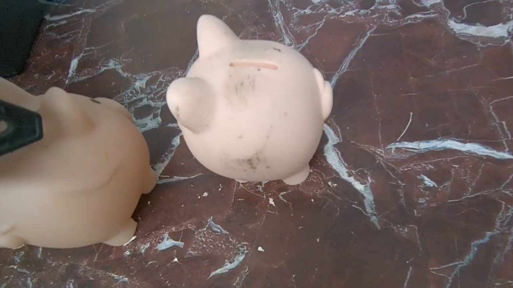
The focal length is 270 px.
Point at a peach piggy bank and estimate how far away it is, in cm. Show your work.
Location: (249, 103)
Edges: (176, 79), (320, 137)
Apparent size = sqrt((320 - 176)^2 + (137 - 79)^2) = 155 px
Real size: about 10.2 cm
Depth = focal length * real size / apparent size = 270 * 10.2 / 155 = 17.8 cm
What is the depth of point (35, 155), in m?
0.172
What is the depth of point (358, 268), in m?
0.208
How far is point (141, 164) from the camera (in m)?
0.228
